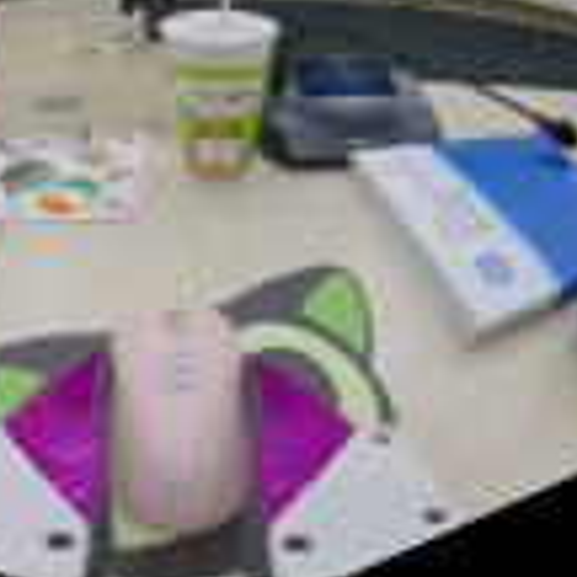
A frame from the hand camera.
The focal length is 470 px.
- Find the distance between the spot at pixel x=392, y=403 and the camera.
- Estimated at 27.0 cm.
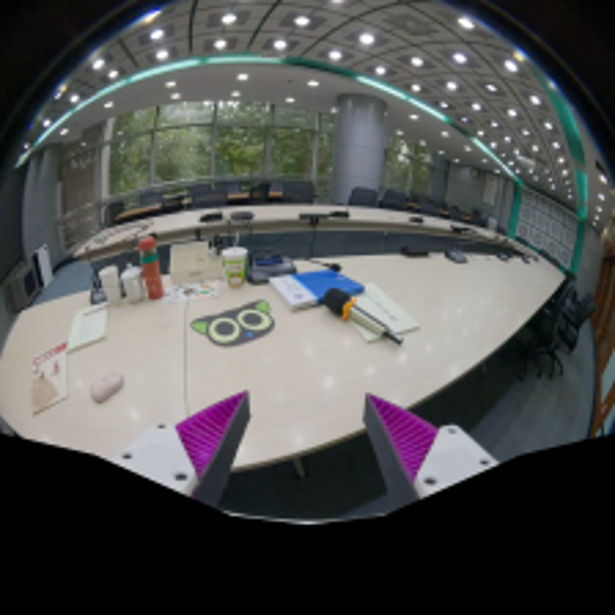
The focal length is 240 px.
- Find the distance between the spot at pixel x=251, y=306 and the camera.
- Estimated at 75.1 cm.
